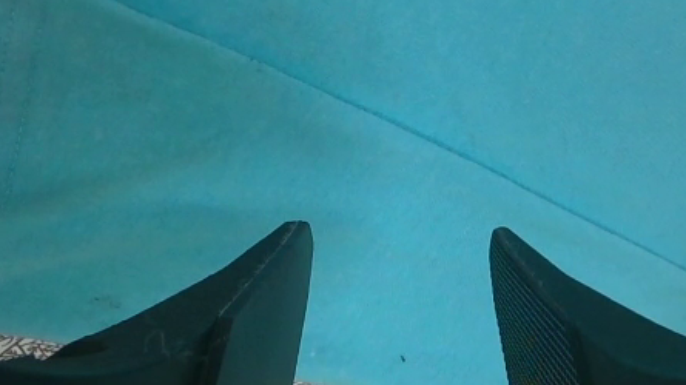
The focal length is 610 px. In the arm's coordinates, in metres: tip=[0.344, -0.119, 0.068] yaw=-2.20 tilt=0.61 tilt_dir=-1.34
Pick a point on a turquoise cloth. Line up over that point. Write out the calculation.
Turquoise cloth: at (595, 22)
Where the gripper would land: (330, 161)
Gap right in the picture ≈ 0.097 m
Gap up in the picture ≈ 0.036 m
Picture right, in the arm's axes = (cos(yaw), sin(yaw)) = (cos(-2.20), sin(-2.20)) = (-0.589, -0.808)
Picture up, in the arm's axes = (-sin(yaw), cos(yaw)) = (0.808, -0.589)
Move = gap right × picture right + gap up × picture up = 0.097 × (-0.589, -0.808) + 0.036 × (0.808, -0.589) = (-0.028, -0.100) m
New position = tip + move = (0.344, -0.119) + (-0.028, -0.100) = (0.316, -0.219) m
Distance to move = √((-0.028)² + (-0.100)²) = 0.104 m
Lined up to begin with (within 0.02 m)? 0.104 ≥ 0.02, so no
